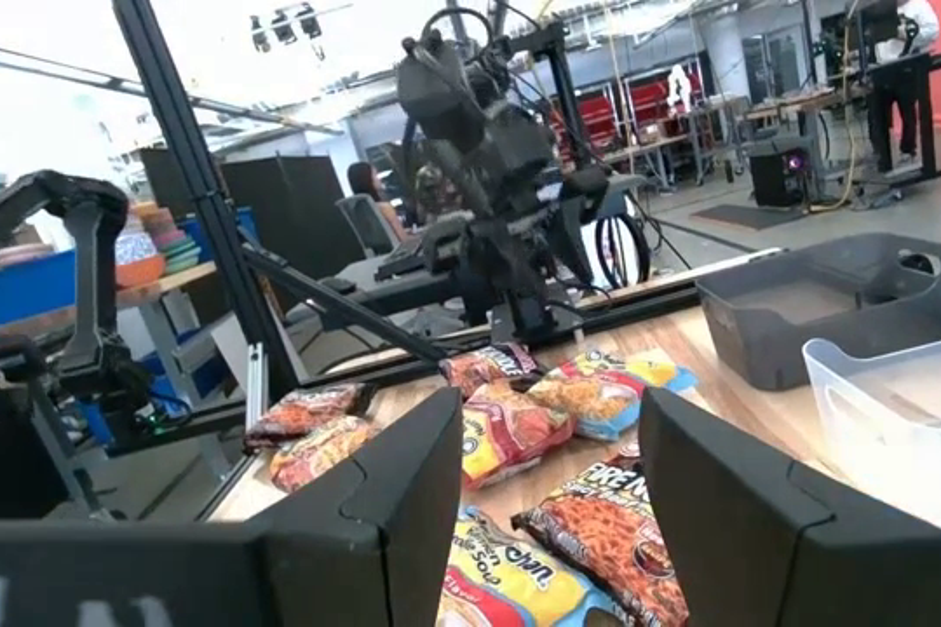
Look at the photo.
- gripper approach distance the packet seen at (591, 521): 6.6 in
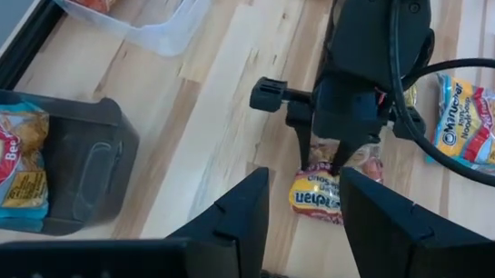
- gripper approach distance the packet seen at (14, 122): 7.9 in
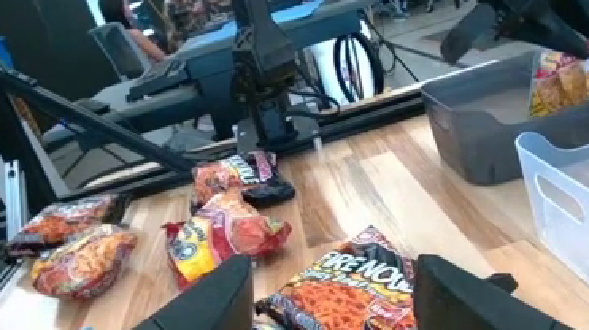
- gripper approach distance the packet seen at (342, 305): 7.0 in
